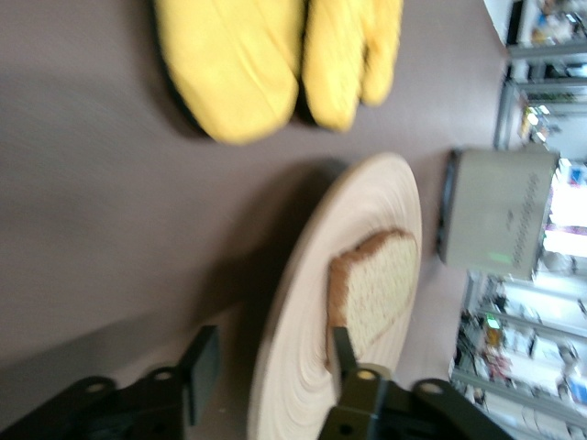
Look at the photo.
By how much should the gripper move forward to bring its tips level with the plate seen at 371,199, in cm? 11.5 cm
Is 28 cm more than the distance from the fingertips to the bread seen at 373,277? Yes
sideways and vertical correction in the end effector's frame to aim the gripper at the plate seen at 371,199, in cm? Right by 6.8 cm / up by 7.1 cm
